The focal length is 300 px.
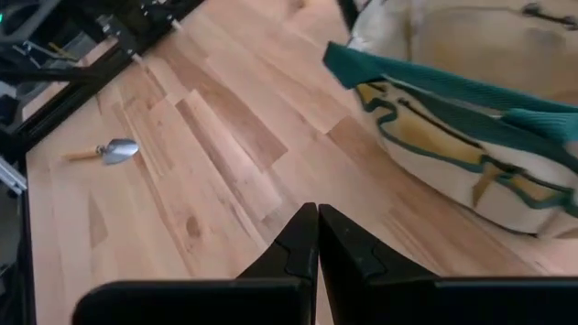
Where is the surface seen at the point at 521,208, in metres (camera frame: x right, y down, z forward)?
(0.148, 0.029, 0.185)

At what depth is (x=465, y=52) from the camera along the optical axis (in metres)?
0.25

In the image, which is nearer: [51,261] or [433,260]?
[433,260]

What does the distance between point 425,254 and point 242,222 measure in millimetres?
195

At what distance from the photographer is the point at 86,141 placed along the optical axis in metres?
0.56

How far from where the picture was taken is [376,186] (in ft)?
1.00

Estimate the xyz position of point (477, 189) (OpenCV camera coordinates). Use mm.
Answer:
(134, 20, 208)

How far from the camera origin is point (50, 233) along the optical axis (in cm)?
47.0

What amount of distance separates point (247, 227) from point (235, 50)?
31.4 cm

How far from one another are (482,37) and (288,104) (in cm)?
23.2

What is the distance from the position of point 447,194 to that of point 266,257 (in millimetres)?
233

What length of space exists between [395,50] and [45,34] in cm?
99.3

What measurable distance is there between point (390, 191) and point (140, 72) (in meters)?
0.54

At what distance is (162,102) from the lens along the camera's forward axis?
519mm

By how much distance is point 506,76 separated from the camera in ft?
0.79

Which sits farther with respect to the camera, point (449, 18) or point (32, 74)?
point (32, 74)

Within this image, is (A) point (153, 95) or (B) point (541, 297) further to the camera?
(A) point (153, 95)

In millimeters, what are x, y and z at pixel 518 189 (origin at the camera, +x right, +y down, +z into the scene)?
(136, 16, 173)

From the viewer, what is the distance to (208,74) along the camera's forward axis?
504 mm

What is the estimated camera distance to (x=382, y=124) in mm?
223

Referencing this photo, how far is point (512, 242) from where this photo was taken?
239 millimetres

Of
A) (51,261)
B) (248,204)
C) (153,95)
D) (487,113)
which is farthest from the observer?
(153,95)

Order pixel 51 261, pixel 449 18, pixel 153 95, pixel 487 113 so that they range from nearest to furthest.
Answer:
pixel 487 113 < pixel 449 18 < pixel 51 261 < pixel 153 95
